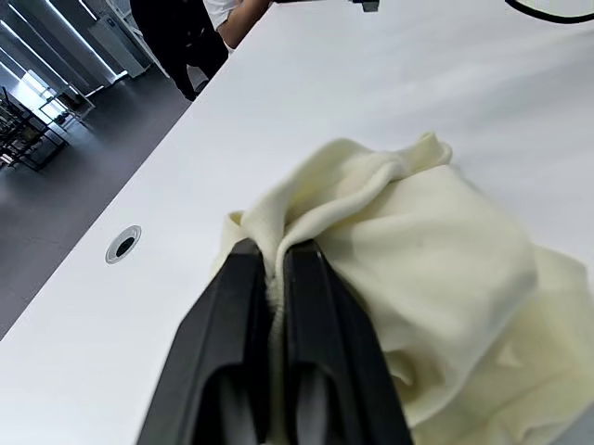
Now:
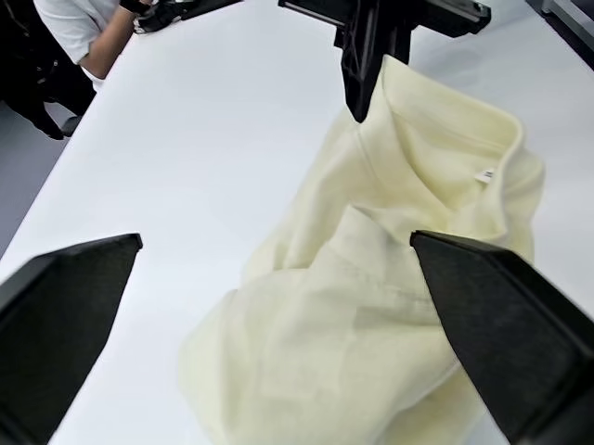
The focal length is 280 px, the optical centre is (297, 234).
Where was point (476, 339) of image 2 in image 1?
on the gripper
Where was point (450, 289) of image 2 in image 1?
on the gripper
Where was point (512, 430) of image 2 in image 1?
on the gripper
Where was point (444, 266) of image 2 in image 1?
on the gripper
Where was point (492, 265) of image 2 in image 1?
on the gripper
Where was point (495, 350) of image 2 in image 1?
on the gripper
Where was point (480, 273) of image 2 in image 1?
on the gripper
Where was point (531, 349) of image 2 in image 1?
on the gripper
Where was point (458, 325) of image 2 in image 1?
on the gripper
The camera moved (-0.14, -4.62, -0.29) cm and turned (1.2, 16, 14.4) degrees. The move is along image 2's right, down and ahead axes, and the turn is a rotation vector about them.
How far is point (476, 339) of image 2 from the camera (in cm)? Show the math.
Same point in image 1: it moves with the camera, so can't triangulate
Estimated depth: about 6.8 cm
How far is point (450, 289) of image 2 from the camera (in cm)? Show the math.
Same point in image 1: it moves with the camera, so can't triangulate
Estimated depth: about 7.8 cm
